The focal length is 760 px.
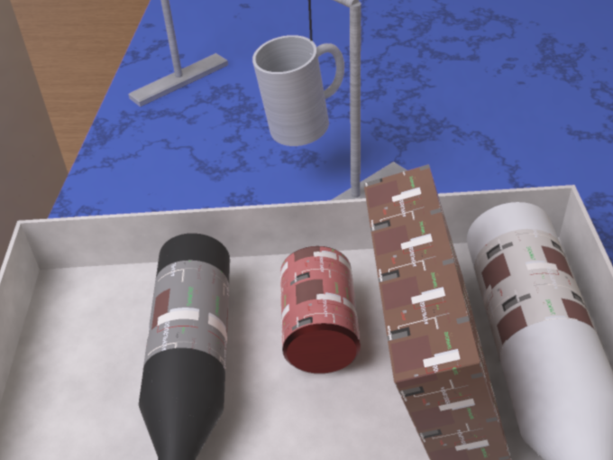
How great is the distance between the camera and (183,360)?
666mm

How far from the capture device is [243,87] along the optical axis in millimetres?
1130

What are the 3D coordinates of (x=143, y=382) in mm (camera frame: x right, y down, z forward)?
(-144, 135, 669)

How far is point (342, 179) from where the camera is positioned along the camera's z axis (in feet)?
3.160

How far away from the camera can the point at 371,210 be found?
684 millimetres

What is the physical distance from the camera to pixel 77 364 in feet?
2.501

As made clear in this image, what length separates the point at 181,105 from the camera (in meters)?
1.104

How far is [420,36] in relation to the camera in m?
1.213

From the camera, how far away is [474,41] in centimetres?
119.3

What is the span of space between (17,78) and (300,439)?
114.7 centimetres

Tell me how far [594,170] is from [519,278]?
31.5cm

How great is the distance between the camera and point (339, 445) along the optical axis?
683 mm

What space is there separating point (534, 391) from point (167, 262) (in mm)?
369

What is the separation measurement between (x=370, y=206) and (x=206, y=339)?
0.192m

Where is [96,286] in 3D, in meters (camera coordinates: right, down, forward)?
(-0.234, 0.063, 0.841)

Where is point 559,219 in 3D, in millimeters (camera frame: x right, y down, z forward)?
(278, -11, 847)
